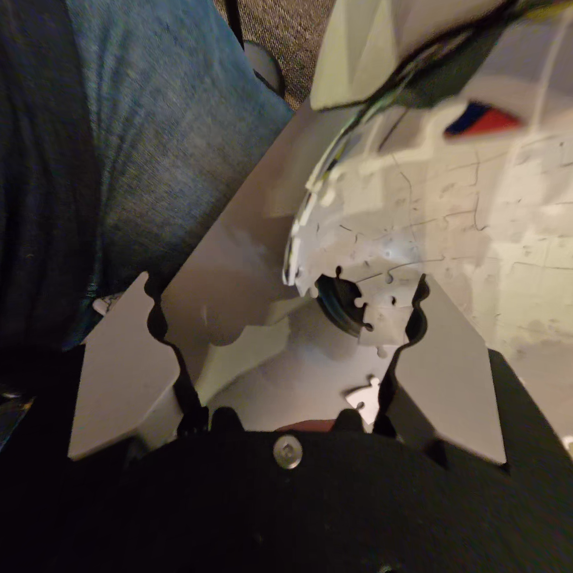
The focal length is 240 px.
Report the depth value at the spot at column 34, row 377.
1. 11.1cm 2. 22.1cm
1. 11.1cm
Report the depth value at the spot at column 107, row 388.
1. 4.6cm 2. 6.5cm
2. 6.5cm
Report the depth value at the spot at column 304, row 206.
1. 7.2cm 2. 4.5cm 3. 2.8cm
1. 7.2cm
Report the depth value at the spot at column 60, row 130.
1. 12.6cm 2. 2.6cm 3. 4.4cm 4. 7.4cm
1. 12.6cm
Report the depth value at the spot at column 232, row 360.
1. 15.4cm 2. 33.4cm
1. 15.4cm
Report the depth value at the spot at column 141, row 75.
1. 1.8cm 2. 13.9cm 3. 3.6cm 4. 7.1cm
2. 13.9cm
